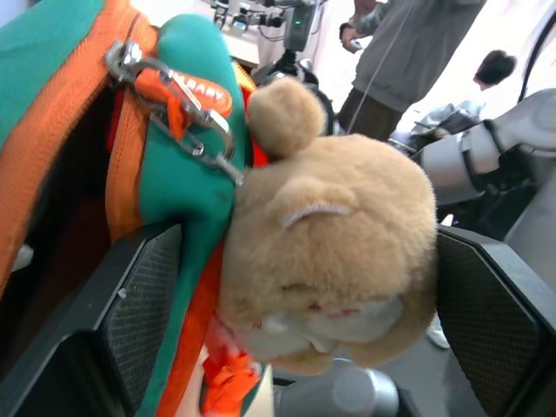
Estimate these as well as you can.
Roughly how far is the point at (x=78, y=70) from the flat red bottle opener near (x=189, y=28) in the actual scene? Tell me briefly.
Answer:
I can't see the flat red bottle opener here.
Does this frame include the plush? Write 1 for yes and 0 for no.
Answer:
1
Need depth of the point at (x=341, y=323) from the camera. Tell me briefly.
Answer:
9.2 centimeters.
Give me the range from the camera to the point at (x=214, y=118). Tell me briefly.
Answer:
The point at (x=214, y=118) sits about 9.1 centimeters away.
